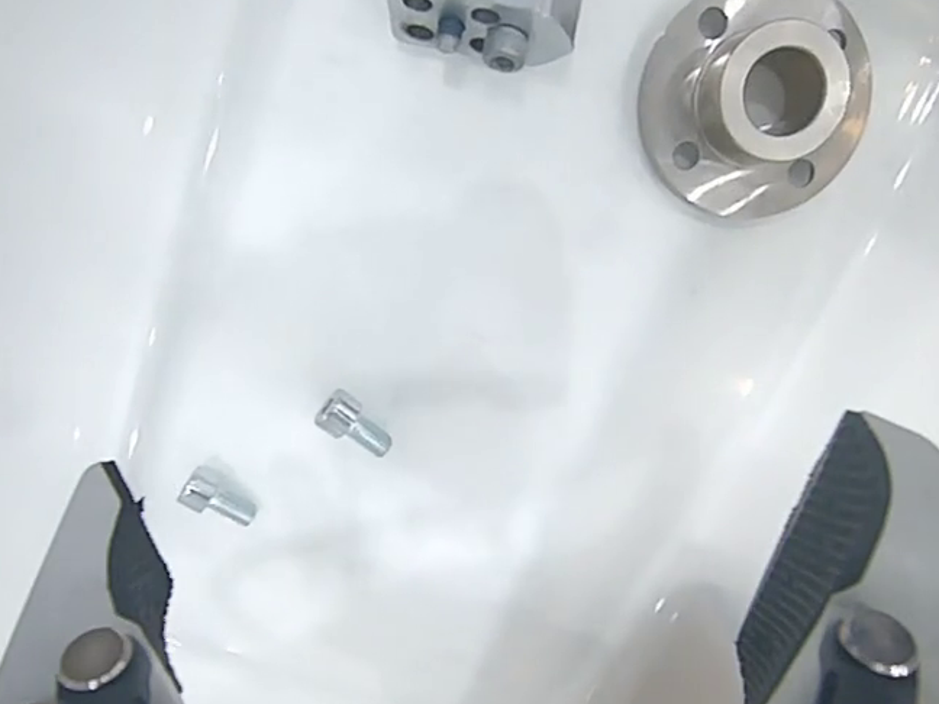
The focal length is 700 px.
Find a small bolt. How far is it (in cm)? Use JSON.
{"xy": [339, 416], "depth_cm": 20.4}
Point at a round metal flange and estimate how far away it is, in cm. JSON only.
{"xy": [758, 76], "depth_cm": 16.8}
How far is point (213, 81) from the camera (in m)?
0.176
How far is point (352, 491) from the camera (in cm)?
21.4
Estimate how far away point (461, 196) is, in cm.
18.6
